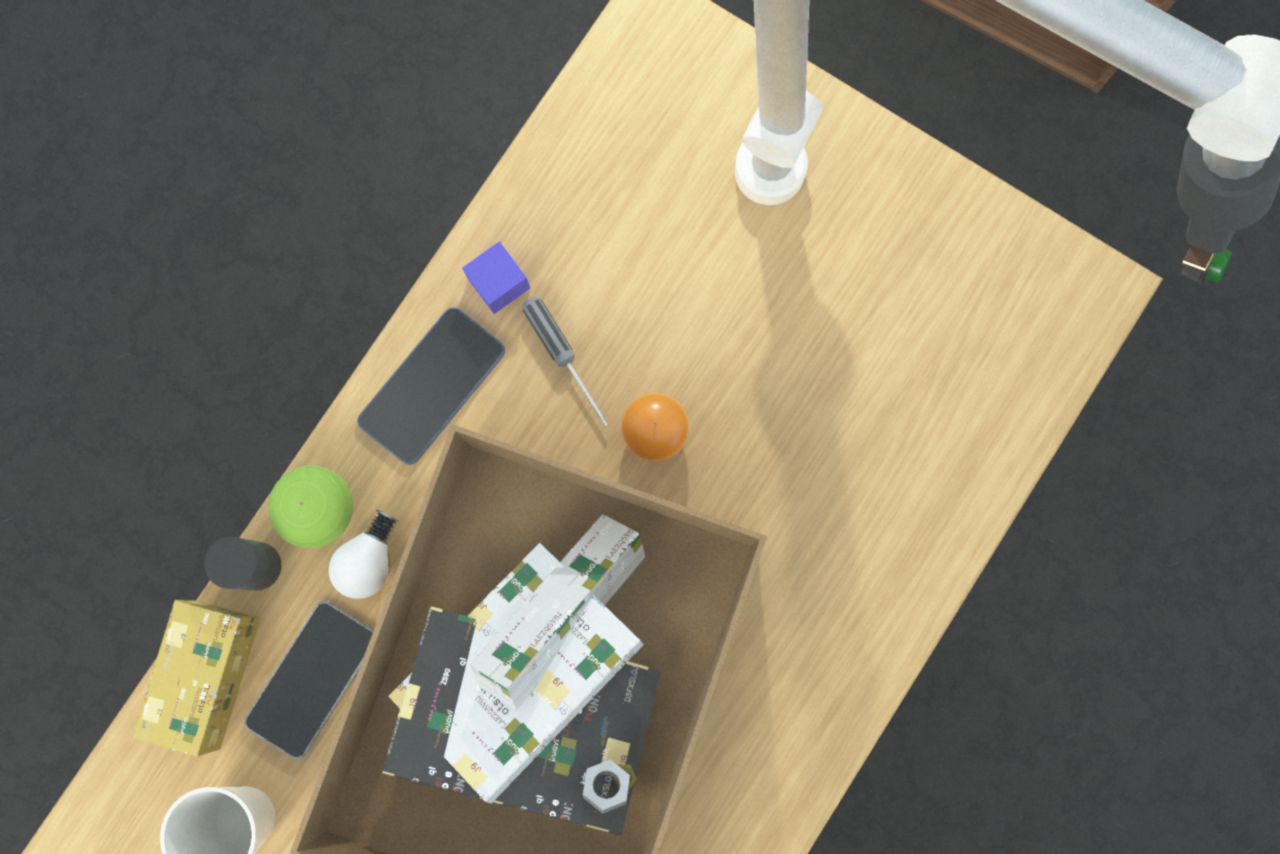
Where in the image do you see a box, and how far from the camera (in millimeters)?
(196, 677), 1277 millimeters

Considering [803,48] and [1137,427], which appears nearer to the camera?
[803,48]

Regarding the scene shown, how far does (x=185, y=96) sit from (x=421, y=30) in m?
0.367

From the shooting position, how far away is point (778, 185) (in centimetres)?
137.3

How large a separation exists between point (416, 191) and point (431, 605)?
2.939 feet

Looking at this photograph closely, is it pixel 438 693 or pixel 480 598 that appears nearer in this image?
pixel 438 693

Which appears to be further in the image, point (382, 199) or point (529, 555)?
point (382, 199)

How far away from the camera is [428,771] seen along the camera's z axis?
4.058 feet

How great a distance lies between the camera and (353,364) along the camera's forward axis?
2033mm

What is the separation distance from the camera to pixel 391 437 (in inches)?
53.88

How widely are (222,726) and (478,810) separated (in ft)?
0.838

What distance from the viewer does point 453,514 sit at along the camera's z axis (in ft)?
4.472

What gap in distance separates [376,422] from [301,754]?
0.325 m

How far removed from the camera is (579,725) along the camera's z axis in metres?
1.276

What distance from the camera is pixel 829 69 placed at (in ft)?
6.853

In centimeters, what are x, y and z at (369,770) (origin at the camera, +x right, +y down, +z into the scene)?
(-25.8, 32.8, 133.1)

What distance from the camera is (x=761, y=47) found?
42.99 inches

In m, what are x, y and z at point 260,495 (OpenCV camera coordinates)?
(-0.546, 0.099, 2.008)
